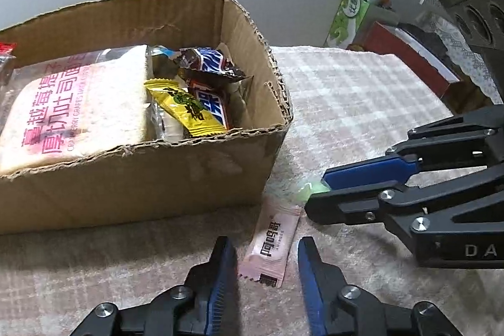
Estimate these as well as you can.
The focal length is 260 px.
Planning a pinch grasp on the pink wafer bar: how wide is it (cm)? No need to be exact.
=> 2 centimeters
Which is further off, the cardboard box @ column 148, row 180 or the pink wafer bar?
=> The pink wafer bar
